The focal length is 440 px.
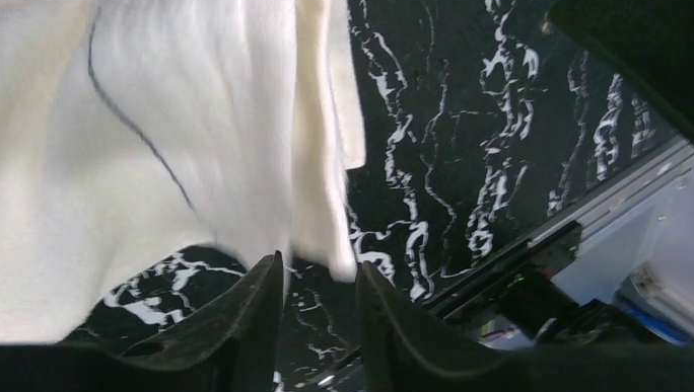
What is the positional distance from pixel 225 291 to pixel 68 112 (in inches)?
4.67

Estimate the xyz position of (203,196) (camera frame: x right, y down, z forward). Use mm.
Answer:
(-75, 0, 226)

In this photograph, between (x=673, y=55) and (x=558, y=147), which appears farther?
(x=558, y=147)

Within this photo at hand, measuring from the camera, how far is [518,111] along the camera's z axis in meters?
0.344

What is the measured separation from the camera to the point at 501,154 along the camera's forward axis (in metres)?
0.363

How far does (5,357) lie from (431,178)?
0.311 metres

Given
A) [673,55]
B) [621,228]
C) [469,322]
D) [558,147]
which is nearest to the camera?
[469,322]

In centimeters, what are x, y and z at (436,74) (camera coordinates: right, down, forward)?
(5.6, -7.7, 28.1)

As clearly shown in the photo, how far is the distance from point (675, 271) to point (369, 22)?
67.0 centimetres

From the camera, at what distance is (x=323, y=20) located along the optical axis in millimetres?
213

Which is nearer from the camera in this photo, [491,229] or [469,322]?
[469,322]

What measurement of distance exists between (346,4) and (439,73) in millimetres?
85

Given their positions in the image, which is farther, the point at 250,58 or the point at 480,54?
the point at 480,54

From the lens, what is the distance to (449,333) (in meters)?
0.079

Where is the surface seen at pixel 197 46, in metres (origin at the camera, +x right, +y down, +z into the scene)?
(-0.063, -0.063, 0.180)

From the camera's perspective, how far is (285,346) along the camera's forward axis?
0.354m

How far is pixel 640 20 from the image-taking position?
124 mm

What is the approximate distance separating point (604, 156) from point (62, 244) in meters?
0.472

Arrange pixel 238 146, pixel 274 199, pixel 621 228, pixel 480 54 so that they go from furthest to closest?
pixel 621 228, pixel 480 54, pixel 274 199, pixel 238 146

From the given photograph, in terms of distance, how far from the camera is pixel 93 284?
0.722 feet

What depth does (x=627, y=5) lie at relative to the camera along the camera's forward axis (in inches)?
4.91

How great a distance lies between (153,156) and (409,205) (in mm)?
195

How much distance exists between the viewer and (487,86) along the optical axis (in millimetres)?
311
